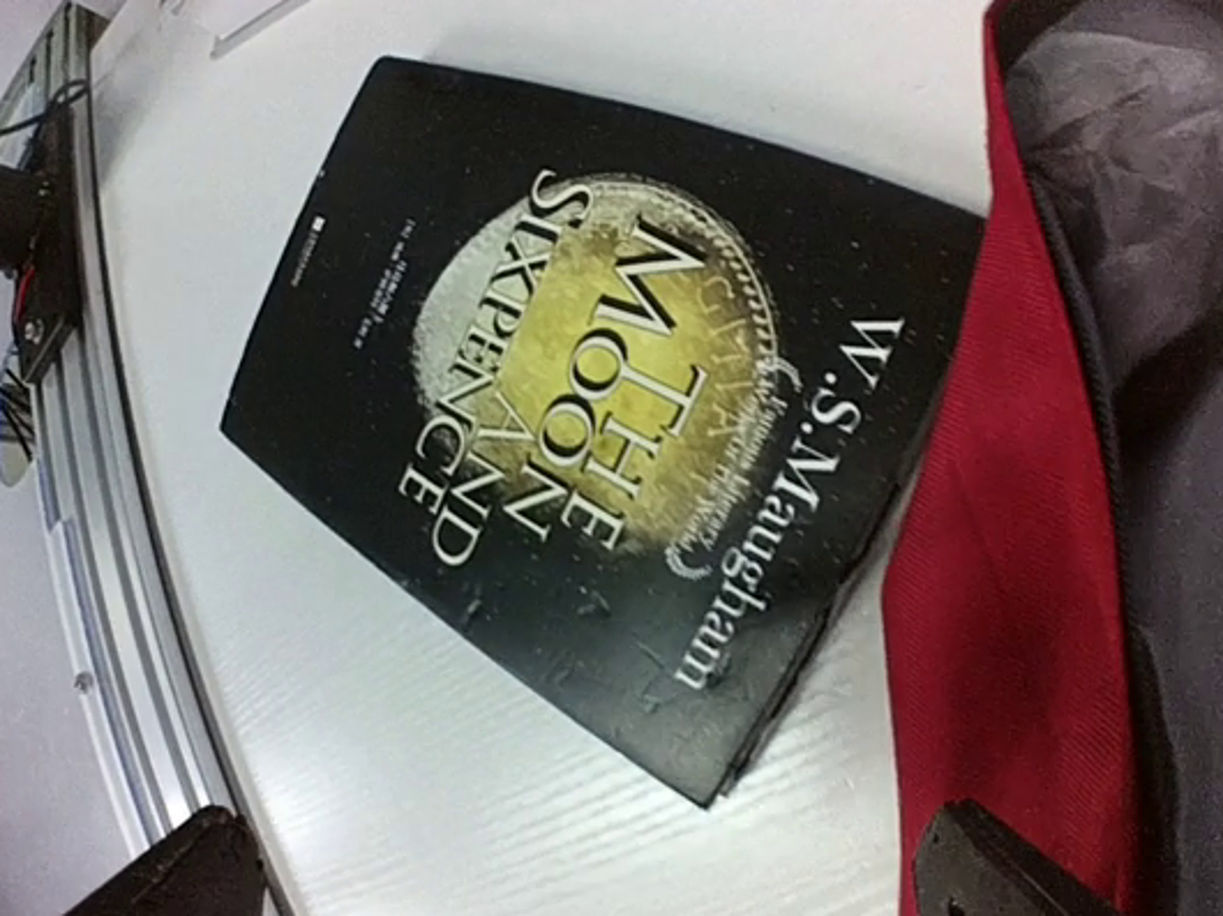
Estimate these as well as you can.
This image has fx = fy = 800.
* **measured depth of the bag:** 4.6 inches
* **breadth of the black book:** 5.8 inches
